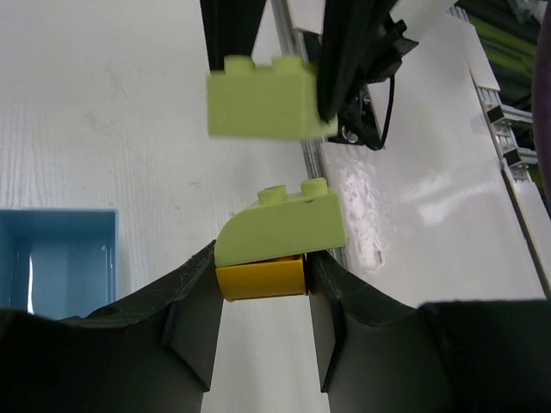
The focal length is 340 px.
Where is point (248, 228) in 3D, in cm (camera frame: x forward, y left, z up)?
(11.7, 1.0, -0.6)

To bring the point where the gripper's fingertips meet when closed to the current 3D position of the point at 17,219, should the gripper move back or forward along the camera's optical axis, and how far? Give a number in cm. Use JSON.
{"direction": "forward", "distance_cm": 8.5}

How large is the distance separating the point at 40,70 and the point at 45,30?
0.050 metres

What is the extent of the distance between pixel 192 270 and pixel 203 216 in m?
0.261

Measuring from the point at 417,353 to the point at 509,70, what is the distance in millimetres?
3831

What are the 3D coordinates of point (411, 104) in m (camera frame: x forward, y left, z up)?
(0.631, -0.251, 0.201)

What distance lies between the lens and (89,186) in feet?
1.035

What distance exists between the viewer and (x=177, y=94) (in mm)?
394

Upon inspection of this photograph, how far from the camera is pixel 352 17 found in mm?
90

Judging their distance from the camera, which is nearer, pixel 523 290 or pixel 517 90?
pixel 523 290

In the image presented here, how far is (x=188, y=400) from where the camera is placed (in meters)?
0.093

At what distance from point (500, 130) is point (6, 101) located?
90.4 cm

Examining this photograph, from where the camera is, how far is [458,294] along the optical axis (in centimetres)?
52.5

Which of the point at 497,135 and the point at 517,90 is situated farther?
the point at 517,90

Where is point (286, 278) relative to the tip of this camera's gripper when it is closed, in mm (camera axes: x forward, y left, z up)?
(-28, -9, -8)

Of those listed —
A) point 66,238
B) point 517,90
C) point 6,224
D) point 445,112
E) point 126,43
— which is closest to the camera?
point 6,224

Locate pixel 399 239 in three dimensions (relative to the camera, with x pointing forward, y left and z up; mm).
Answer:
(496, -180, -42)

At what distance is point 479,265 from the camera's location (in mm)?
579

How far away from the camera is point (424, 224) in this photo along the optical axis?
0.537 metres

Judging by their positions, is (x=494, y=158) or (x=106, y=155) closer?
(x=106, y=155)

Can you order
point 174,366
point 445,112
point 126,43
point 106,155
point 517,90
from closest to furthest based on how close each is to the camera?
point 174,366, point 106,155, point 126,43, point 445,112, point 517,90

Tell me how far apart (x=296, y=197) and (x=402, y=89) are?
603 millimetres

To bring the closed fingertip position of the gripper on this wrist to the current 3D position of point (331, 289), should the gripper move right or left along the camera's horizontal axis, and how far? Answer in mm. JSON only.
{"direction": "right", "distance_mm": 20}

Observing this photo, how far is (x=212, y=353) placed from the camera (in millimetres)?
124

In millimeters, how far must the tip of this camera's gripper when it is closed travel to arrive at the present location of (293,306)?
249

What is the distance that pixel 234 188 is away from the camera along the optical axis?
0.391 m

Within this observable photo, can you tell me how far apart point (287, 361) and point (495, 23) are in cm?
408.2
